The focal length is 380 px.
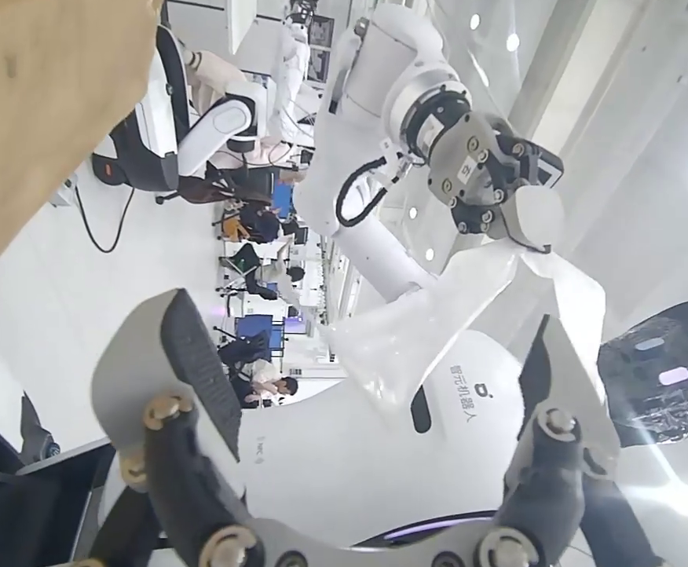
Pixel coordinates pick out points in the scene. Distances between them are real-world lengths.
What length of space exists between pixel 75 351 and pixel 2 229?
7.030ft

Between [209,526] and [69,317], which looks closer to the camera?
[209,526]

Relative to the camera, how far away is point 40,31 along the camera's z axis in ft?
0.479

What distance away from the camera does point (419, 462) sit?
1.344 ft

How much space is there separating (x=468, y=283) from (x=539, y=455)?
0.582 feet

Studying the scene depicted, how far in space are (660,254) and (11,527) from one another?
224.54 inches

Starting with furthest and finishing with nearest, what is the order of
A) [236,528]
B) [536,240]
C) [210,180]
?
[210,180] > [536,240] > [236,528]

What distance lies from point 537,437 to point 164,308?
9.7cm

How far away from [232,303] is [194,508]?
5.445 meters

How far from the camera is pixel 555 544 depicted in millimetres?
57

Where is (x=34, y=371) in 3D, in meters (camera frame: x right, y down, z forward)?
(-1.293, 0.368, 1.581)

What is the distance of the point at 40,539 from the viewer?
64.3cm

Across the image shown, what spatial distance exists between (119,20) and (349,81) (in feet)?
0.700

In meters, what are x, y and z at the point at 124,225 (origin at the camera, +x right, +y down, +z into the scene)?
(-1.326, -0.348, 2.348)

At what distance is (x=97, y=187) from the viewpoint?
2.010 metres

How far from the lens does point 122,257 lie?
7.736ft

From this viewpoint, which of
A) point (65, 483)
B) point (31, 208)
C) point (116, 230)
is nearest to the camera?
point (31, 208)

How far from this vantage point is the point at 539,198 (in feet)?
0.821

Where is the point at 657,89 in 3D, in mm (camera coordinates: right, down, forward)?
(3425, -2144, 3812)

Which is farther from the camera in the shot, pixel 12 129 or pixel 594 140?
pixel 594 140

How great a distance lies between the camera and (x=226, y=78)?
1939 mm

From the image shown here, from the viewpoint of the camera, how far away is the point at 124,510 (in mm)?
79
